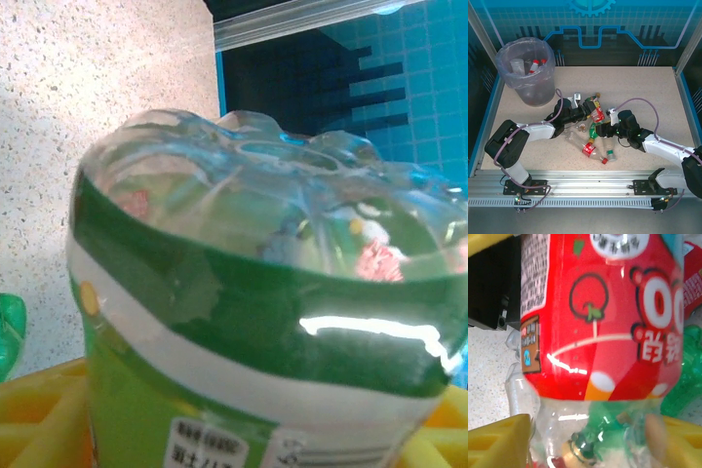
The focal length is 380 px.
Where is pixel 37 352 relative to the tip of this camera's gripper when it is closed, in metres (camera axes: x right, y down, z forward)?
(-0.121, 0.040, 0.139)

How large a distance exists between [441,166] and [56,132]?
1.885 feet

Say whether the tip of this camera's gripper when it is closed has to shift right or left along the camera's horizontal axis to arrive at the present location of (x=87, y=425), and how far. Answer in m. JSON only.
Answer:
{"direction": "left", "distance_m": 0.023}

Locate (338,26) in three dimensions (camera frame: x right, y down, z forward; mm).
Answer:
(181, -359, 660)

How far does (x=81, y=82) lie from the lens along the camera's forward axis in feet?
0.97

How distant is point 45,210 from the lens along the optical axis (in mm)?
248

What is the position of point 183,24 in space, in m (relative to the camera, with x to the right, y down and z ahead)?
(-0.071, -0.289, 0.519)

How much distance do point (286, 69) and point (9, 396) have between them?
713mm

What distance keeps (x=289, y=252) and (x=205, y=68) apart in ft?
2.00

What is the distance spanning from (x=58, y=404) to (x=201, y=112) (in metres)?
0.53

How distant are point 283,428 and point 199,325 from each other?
1.6 centimetres

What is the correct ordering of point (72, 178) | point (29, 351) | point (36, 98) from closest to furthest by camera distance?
point (29, 351)
point (36, 98)
point (72, 178)

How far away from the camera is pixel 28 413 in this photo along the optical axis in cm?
7.0

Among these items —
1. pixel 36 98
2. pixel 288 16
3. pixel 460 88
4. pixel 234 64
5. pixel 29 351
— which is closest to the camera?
pixel 29 351

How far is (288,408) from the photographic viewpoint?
0.04 meters

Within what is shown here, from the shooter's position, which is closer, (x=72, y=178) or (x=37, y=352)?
(x=37, y=352)

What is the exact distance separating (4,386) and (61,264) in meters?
0.20

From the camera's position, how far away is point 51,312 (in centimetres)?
24.5

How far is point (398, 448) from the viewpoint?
0.05 m

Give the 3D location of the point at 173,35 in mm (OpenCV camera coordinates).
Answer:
(-78, -255, 481)

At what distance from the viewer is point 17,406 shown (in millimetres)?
69

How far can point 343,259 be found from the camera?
0.05 metres

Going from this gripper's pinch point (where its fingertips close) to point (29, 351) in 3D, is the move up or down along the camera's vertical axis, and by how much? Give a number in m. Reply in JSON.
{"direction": "down", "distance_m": 0.038}

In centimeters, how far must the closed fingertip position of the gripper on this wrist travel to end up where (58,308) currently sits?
19.8

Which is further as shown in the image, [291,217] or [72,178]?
[72,178]

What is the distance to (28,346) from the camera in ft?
0.74

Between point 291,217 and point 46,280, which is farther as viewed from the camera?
point 46,280
